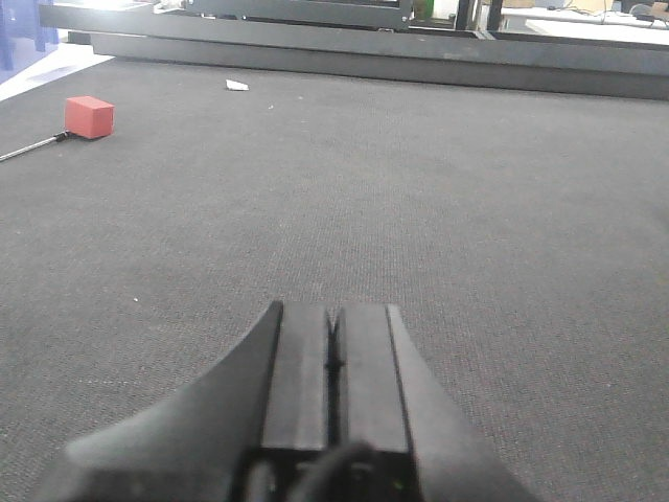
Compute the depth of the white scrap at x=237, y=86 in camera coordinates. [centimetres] about 82.1 cm
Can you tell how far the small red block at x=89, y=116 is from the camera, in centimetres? about 56.9 cm
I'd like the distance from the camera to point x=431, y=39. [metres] about 0.918 m
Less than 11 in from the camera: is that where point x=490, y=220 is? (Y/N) N
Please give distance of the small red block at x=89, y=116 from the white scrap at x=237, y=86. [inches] about 11.7 in
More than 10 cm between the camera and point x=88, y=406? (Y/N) Y
